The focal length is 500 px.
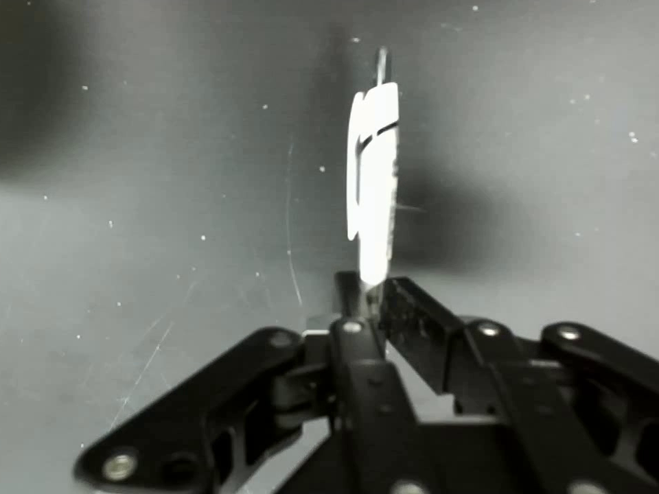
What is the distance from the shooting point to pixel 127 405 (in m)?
0.238

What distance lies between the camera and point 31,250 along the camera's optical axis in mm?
211

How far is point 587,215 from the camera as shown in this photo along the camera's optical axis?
190 millimetres

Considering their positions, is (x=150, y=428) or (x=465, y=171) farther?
(x=465, y=171)

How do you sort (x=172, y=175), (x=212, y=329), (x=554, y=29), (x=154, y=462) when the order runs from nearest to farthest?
(x=154, y=462), (x=554, y=29), (x=172, y=175), (x=212, y=329)

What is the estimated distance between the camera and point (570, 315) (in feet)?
0.670

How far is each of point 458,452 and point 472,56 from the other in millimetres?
132

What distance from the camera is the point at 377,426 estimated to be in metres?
0.086

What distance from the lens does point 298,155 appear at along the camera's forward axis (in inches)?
7.44

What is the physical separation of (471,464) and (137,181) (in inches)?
6.36

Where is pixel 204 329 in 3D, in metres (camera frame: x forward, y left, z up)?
(0.219, 0.056, -0.037)

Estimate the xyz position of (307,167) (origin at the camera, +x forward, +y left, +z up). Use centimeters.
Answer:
(19.0, 0.8, 3.0)

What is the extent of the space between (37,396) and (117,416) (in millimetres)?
42

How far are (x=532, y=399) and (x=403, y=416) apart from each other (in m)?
0.025

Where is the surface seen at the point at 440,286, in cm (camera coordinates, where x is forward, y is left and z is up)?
(20.4, -4.3, -1.6)

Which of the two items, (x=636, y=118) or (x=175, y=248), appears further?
(x=175, y=248)

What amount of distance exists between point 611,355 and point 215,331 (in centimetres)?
15.2

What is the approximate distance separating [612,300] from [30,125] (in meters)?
0.236

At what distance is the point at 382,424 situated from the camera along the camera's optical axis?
8.7 centimetres

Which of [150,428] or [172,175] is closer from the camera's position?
[150,428]

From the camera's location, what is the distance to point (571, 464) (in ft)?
0.254

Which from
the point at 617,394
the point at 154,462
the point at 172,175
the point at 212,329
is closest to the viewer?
the point at 154,462

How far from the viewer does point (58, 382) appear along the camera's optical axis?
9.30 inches
